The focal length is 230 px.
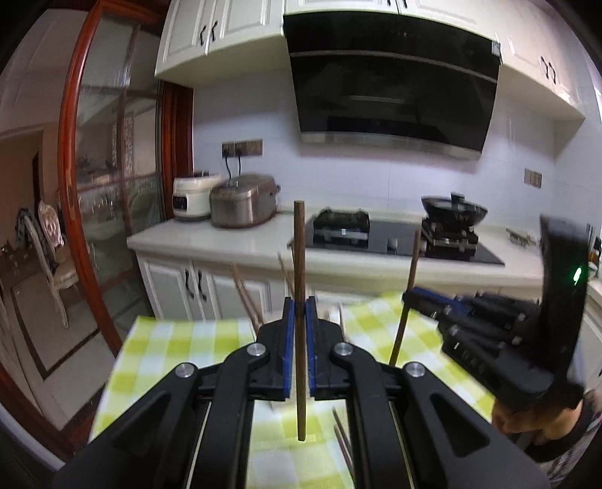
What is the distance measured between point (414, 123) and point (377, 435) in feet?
3.591

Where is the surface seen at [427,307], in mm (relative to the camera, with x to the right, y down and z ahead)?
(102, 48, 162)

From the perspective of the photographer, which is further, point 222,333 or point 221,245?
point 221,245

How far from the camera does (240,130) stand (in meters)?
1.167

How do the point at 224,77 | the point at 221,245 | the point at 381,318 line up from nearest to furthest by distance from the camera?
the point at 381,318 < the point at 221,245 < the point at 224,77

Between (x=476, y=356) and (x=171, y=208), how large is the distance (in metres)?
1.529

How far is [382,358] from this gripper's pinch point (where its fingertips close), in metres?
0.389

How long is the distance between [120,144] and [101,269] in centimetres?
64.9

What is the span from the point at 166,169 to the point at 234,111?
54.0 cm

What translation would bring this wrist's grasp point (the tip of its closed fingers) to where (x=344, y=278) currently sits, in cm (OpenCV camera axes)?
(13.1, 6.0, 55.8)

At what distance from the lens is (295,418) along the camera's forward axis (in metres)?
0.300

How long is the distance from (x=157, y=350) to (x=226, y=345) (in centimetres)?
16.7

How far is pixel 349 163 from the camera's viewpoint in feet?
3.620

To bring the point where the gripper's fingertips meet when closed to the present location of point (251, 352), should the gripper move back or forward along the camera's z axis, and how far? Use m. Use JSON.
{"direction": "back", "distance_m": 0.054}

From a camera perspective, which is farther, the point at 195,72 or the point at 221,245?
the point at 195,72

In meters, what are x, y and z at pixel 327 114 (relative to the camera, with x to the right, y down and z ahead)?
(0.119, -0.587, 0.902)

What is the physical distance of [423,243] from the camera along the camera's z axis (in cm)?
69.4

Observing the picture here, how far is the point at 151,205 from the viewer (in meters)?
1.203

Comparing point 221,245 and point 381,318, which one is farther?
point 221,245

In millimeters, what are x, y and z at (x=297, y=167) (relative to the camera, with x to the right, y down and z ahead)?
(-18, -421, 1174)

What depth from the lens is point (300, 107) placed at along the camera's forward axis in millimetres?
896

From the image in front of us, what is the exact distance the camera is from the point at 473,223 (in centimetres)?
70.6

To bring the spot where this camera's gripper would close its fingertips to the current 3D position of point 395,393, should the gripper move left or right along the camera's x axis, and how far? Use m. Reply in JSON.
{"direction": "right", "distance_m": 0.033}

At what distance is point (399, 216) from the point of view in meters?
1.105

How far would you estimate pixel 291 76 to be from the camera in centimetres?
99.4

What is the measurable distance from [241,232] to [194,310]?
0.408 metres

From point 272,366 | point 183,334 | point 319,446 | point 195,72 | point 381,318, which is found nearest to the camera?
point 272,366
